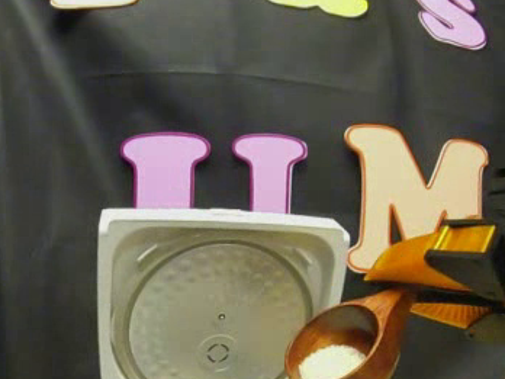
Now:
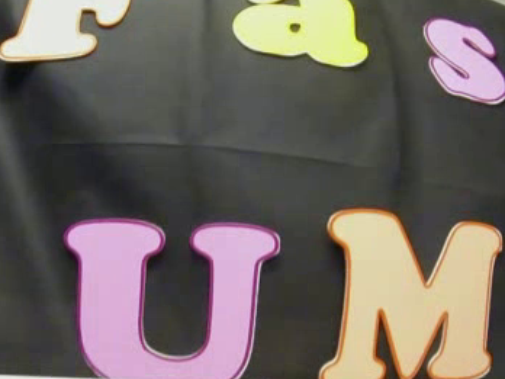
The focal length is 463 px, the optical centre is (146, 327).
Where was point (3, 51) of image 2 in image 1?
[54, 0]
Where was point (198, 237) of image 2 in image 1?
[238, 145]
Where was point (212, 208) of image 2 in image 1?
[248, 123]
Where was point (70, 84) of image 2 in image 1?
[118, 26]
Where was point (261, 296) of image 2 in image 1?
[293, 192]
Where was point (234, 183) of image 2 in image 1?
[265, 104]
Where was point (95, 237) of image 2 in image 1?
[148, 148]
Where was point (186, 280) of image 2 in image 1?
[229, 181]
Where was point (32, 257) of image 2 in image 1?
[93, 166]
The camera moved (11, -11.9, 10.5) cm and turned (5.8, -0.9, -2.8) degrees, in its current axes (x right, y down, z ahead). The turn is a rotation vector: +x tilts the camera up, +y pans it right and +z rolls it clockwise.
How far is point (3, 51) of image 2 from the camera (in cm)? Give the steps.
Same point in image 1: (54, 0)
Lens distortion: too large to triangulate
Depth by eye ~ 63.8 cm
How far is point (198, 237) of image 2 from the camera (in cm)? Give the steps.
Same point in image 1: (238, 145)
Lens distortion: too large to triangulate
Depth by eye ~ 65.0 cm
